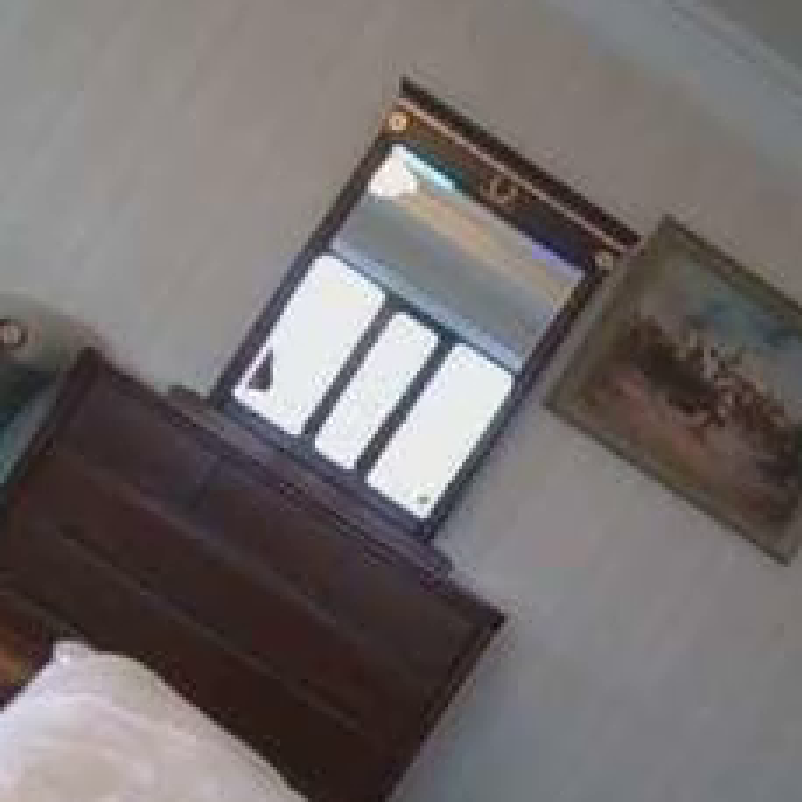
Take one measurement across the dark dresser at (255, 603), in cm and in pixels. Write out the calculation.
Real size: about 111.3 cm
Edges: (22, 463), (439, 714)
Size in pixels = sqrt((439 - 22)^2 + (714 - 463)^2) = 487 px
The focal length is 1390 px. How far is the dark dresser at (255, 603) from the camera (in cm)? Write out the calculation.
Distance = focal length * real size / size in pixels = 1390 * 111.3 / 487 = 317.7 cm
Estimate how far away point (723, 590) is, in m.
3.721
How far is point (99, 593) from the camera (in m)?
3.166
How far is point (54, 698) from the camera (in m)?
1.539
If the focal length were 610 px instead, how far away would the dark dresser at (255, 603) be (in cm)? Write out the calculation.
Distance = focal length * real size / size in pixels = 610 * 111.3 / 487 = 139.4 cm
